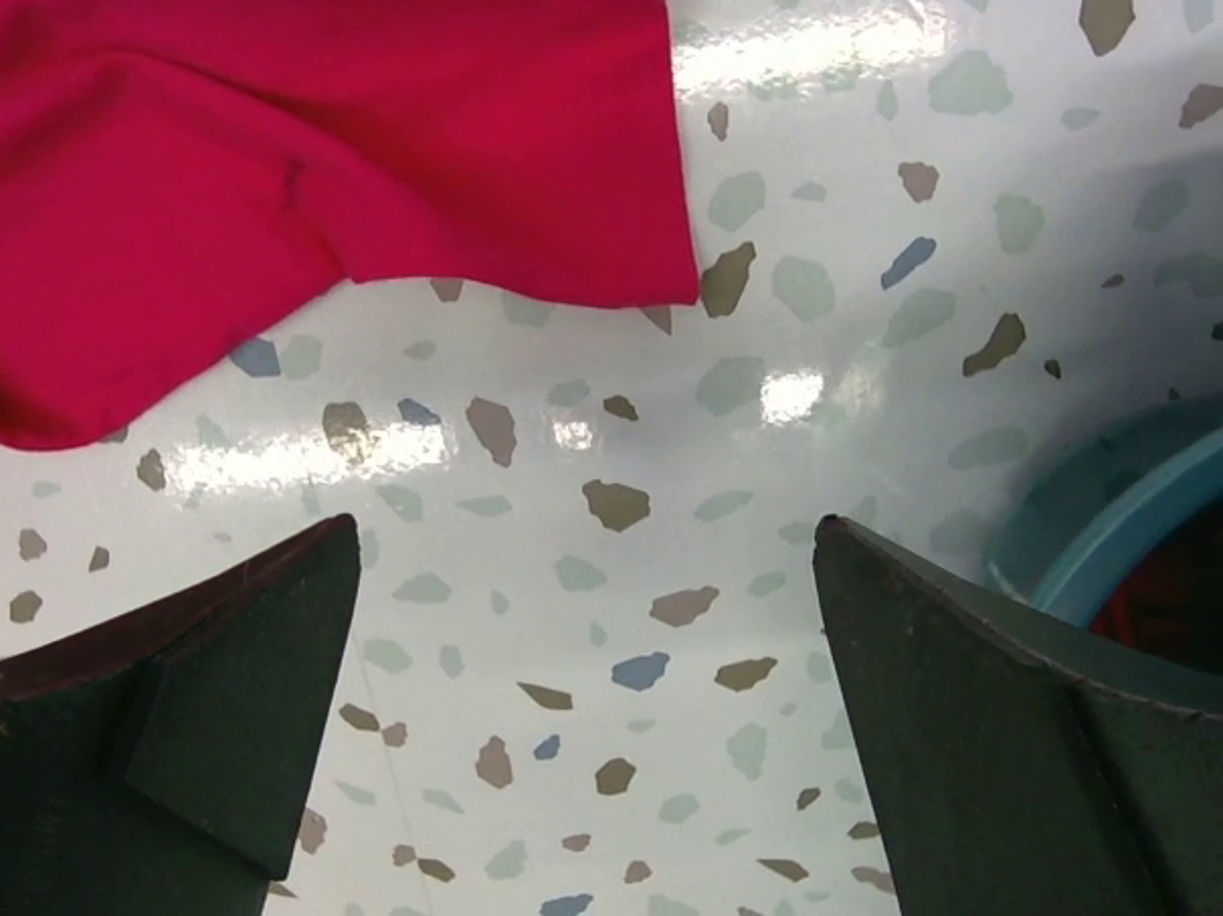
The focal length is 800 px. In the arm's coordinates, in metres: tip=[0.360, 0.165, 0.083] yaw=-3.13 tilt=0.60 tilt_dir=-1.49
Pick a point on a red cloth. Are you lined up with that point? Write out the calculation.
Red cloth: at (197, 136)
Spot straight below the gripper: (601, 435)
Error right in the image ~ -0.099 m
Error up in the image ~ 0.078 m
Image right, in the arm's axes = (cos(yaw), sin(yaw)) = (cos(-3.13), sin(-3.13)) = (-1.000, -0.012)
Image up, in the arm's axes = (-sin(yaw), cos(yaw)) = (0.012, -1.000)
Move = error right * image right + error up * image up = -0.099 * (-1.000, -0.012) + 0.078 * (0.012, -1.000) = (0.100, -0.077) m
Goal = tip + move = (0.360, 0.165) + (0.100, -0.077) = (0.460, 0.088) m
Distance to move = sqrt(0.100**2 + (-0.077)**2) = 0.126 m
Lined up (within 0.02 m)? 0.126 >= 0.02, so no
